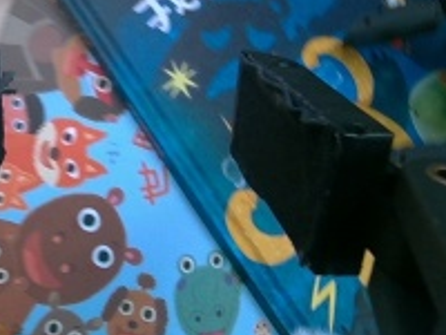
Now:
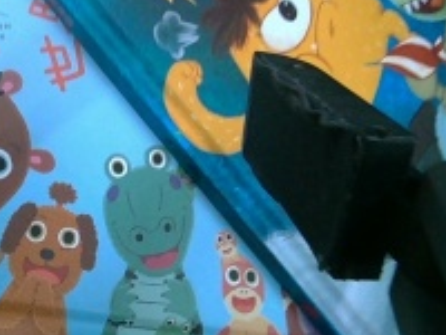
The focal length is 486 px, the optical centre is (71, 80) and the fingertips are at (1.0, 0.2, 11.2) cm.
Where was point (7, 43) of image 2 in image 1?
[116, 167]
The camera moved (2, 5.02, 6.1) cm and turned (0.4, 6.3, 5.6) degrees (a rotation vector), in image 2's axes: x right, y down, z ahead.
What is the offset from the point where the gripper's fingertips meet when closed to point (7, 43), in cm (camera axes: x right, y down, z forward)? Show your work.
Same point in image 1: (116, 167)
Lens distortion: small
Corrected for the turn = (116, 167) rotated by (-0.4, -6.3, -5.6) degrees = (71, 168)
Disparity in y = 168 − 43 = 125 px
Pixels from centre = 168 − 80 = 88 px
Depth = (focal length × move down − pixels from centre × move ahead) ÷ disparity = (486 × 5.02 − 88 × 6.1) ÷ 125 = (2439.72 − 536.8) ÷ 125 = 1902.92 ÷ 125 = 15.2 cm
Right of the camera = (x − centre x) × depth ÷ focal length = (7 − 71) × 15.2 ÷ 486 = -2.0 cm
Down from the camera = (y − centre y) × depth ÷ focal length = (43 − 80) × 15.2 ÷ 486 = -1.2 cm
Offset = (right, down, depth) − fingertips = (-2.0, -1.2, 15.2) − (1.0, 0.2, 11.2) = (-3.0, -1.4, 4.0) cm
Between the fingers? no
